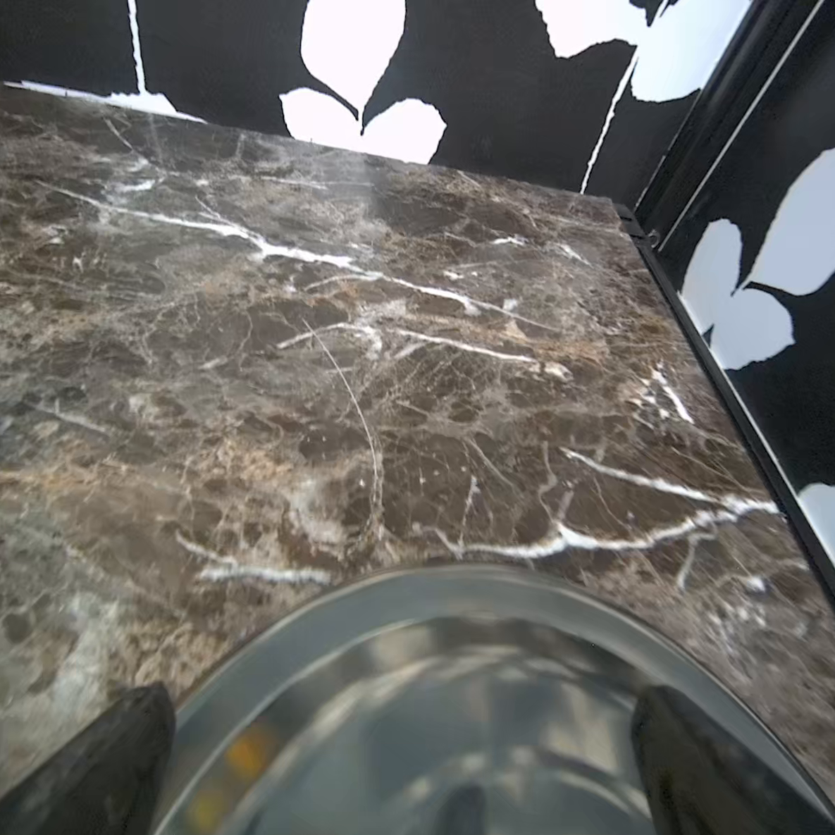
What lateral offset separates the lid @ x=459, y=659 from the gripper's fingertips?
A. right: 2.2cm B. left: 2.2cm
A.

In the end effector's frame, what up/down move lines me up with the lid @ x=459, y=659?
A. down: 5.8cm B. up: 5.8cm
A.

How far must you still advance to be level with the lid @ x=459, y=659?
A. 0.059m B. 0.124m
A.

